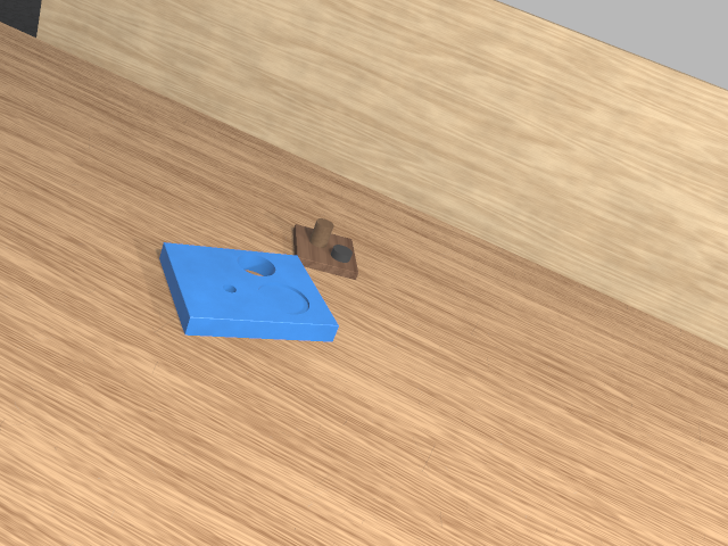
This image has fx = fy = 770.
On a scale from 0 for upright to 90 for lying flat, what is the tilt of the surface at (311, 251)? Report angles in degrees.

89

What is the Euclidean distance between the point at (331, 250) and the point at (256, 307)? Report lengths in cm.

20.2

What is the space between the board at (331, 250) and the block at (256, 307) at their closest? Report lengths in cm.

1.6

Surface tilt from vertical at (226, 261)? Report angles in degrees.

90

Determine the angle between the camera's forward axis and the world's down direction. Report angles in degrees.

63

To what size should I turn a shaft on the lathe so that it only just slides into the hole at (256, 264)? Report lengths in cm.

4.2

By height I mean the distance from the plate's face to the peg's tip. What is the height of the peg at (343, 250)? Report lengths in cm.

1.0

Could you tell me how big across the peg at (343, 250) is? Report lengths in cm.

2.4

